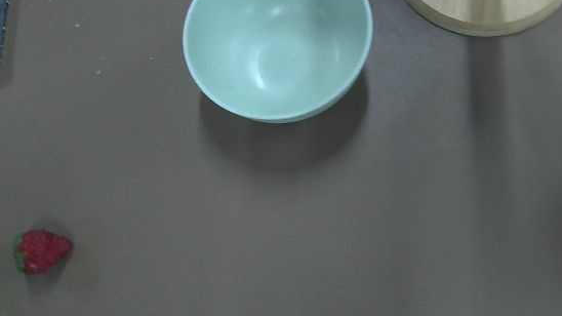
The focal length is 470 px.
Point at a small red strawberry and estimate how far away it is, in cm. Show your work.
Pixel: (39, 248)
Endpoints: (43, 230), (43, 271)
Apparent size = 271 − 230 = 41 px
True size ≈ 2.9 cm
Distance from the camera = focal length × true size ÷ apparent size = 470 × 2.9 ÷ 41 = 33.2 cm
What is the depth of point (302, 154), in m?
0.358
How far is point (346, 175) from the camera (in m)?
0.350
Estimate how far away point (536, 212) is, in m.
0.328
